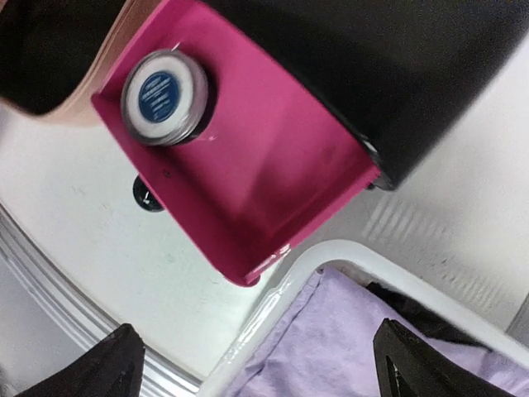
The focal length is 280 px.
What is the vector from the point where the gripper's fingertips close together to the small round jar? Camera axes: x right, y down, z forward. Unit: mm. (-59, -117, 71)
